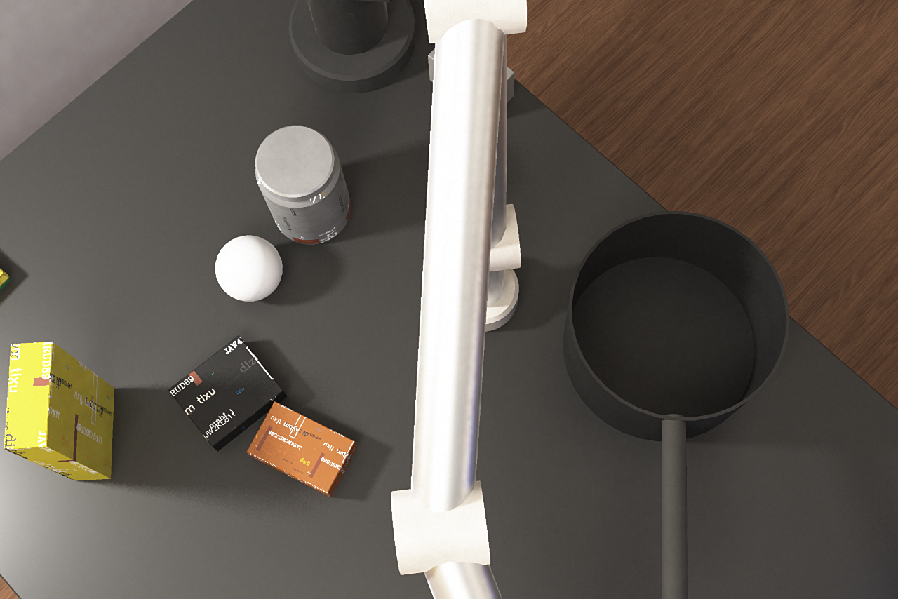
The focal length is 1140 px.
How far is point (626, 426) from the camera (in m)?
1.084
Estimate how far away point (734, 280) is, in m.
1.130
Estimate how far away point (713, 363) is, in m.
1.132
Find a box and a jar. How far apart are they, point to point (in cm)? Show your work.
Box: at (227, 393), depth ≈ 111.2 cm
Jar: at (303, 184), depth ≈ 107.0 cm
Offset in the image plane ≈ 21.6 cm
Depth offset = 111.2 − 107.0 = 4.2 cm
Distance = √(offset in the image plane² + depth offset²) = √(21.6² + 4.2²) = 22.0 cm
